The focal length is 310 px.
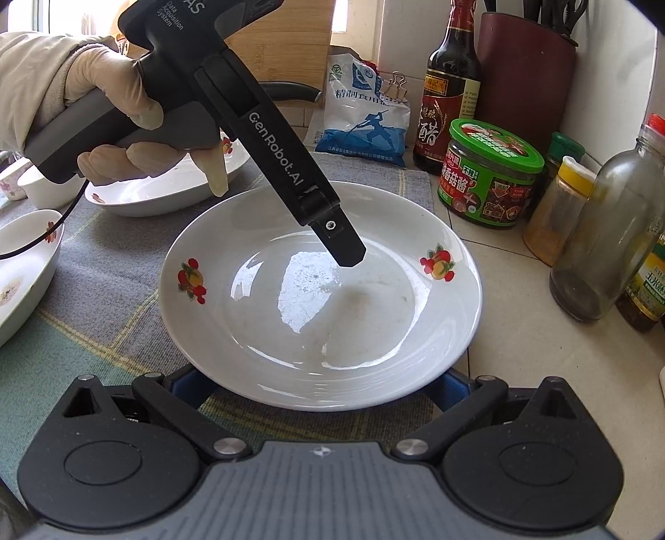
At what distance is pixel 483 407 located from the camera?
0.232 feet

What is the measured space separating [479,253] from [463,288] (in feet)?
0.38

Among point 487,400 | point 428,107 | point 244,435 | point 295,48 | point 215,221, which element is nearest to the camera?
point 487,400

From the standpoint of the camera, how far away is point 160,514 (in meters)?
0.04

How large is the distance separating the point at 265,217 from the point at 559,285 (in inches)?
9.22

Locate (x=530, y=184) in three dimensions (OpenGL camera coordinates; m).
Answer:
(0.196, 0.094, -0.233)

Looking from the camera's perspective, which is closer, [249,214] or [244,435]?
[244,435]

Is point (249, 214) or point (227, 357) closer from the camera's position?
point (227, 357)

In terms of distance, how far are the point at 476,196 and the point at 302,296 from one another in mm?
194

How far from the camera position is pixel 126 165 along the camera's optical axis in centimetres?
13.2

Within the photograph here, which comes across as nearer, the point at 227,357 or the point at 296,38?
the point at 227,357

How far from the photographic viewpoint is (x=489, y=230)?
0.27 m

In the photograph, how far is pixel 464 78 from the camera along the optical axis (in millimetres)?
256

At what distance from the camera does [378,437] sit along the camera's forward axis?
131 millimetres

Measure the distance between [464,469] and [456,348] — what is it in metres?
0.07

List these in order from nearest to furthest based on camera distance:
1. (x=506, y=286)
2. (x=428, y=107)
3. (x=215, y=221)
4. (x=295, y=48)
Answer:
(x=215, y=221)
(x=506, y=286)
(x=428, y=107)
(x=295, y=48)

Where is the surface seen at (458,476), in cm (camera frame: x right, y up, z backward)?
(2.5, -3.5, -4.5)

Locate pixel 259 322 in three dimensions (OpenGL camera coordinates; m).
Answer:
(-0.033, -0.020, -0.162)

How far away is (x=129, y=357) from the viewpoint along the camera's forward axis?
0.15 meters

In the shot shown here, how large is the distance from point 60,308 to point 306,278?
19.0 cm

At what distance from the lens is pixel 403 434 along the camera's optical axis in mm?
132

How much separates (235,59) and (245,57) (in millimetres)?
355

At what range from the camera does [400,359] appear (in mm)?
141
